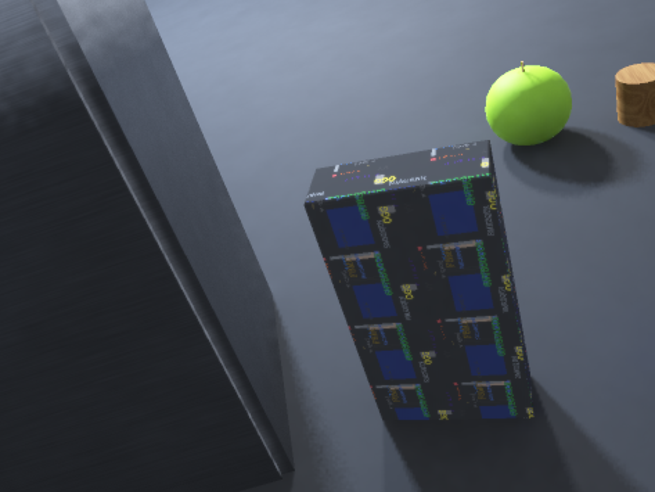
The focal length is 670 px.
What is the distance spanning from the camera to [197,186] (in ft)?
1.329

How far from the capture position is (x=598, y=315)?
0.459m

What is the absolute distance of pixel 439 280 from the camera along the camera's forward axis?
355 millimetres

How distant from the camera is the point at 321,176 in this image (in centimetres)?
35.6

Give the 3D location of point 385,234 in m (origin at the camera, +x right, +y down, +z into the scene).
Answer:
(0.029, -0.006, 0.343)

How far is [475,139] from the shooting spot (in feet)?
2.247

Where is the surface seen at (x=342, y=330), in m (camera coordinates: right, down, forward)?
(0.011, 0.064, 0.515)

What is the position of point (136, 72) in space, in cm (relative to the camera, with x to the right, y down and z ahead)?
(-10.1, -9.1, 34.2)

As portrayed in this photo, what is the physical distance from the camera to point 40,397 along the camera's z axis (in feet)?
1.169

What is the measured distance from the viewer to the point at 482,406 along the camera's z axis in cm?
41.1

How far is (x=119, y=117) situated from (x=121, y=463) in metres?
0.218

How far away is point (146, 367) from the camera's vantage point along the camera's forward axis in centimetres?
35.6

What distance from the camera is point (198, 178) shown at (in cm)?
41.8
